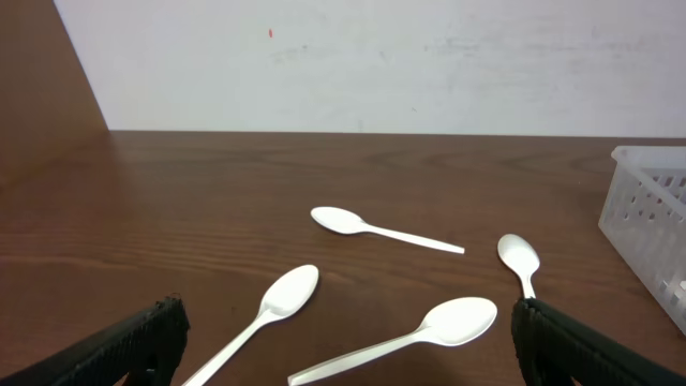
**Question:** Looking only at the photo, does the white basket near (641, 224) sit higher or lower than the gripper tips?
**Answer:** higher

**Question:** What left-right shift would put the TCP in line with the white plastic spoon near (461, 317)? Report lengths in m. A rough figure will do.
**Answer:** right: 0.09m

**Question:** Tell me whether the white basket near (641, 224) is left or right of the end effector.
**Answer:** right

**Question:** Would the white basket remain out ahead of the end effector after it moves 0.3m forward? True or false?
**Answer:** false

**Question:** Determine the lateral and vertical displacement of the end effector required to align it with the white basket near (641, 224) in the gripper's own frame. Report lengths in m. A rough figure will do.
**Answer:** right: 0.26m; down: 0.09m

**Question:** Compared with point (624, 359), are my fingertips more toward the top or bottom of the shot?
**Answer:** top

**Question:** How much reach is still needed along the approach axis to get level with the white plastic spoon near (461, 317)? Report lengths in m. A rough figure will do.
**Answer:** 0.13m

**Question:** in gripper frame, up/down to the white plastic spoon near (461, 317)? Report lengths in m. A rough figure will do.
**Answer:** down: 0.14m

